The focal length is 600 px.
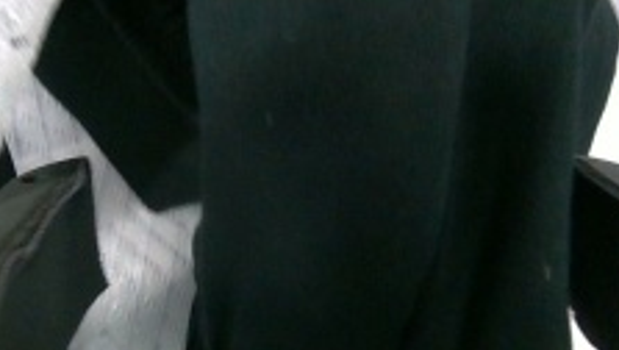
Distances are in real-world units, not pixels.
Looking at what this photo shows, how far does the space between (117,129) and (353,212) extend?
70mm

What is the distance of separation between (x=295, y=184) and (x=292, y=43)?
0.61 inches

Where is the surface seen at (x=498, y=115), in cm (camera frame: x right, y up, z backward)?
(2.1, 0.7, -7.0)

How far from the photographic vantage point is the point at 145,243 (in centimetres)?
13.9

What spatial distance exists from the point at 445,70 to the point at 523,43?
0.010m

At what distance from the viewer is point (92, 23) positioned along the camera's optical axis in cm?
10.6

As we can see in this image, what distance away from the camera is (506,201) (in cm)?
7.2

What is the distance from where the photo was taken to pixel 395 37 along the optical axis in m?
0.063

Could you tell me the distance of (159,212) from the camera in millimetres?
140

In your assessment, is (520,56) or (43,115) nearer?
(520,56)

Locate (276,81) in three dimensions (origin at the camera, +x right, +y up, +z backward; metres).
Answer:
(-0.004, 0.010, -0.066)

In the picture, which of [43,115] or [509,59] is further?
[43,115]

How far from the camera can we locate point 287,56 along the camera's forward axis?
0.212 feet

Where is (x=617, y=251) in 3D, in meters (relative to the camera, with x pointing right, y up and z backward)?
(0.040, -0.010, -0.081)

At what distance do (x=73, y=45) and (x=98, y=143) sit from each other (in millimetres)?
22

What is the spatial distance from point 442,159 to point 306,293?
0.021 metres

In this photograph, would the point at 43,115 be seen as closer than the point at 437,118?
No

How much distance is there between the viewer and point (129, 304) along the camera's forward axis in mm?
135

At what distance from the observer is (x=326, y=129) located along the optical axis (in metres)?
0.066

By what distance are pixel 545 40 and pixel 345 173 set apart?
0.027 metres

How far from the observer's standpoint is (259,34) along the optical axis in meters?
0.065
